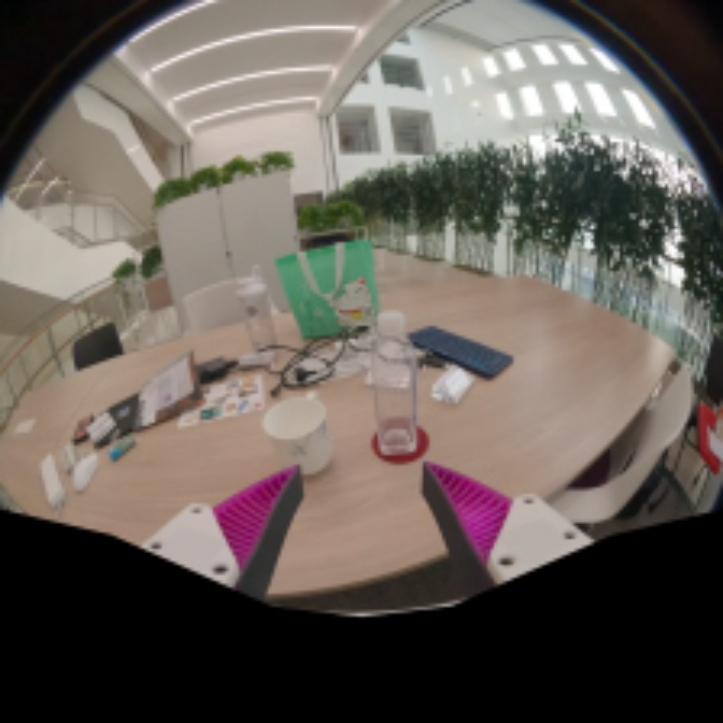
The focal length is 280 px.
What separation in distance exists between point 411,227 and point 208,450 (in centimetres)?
401.7

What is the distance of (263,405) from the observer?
1.835ft

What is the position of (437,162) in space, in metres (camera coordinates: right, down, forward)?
(0.908, -2.415, 2.741)

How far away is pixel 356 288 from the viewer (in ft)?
2.507

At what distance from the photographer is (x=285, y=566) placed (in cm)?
25.5

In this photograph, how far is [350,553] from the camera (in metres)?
0.272

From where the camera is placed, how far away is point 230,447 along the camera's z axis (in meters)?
0.450

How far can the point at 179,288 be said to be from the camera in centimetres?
258.6

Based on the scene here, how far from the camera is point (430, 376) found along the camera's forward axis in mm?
598

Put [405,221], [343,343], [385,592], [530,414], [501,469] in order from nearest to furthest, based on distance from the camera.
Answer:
[501,469]
[530,414]
[343,343]
[385,592]
[405,221]

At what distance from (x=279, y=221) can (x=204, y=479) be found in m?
2.921

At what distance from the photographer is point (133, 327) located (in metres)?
2.650

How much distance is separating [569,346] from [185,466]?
0.962 metres

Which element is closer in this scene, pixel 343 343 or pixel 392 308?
pixel 343 343

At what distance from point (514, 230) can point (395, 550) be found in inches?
116.66

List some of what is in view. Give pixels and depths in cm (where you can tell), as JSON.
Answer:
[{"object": "clear bottle", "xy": [395, 395]}, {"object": "dark keyboard", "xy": [459, 353], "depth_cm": 64.6}, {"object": "red coaster", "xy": [401, 459], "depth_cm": 40.1}, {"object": "white cup", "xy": [298, 434], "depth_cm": 36.8}, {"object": "green bag", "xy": [327, 292], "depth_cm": 75.9}, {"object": "table", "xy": [550, 405], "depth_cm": 45.4}]

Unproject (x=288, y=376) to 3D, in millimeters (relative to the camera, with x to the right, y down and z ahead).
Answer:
(-175, 38, 650)

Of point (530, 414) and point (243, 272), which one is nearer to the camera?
point (530, 414)
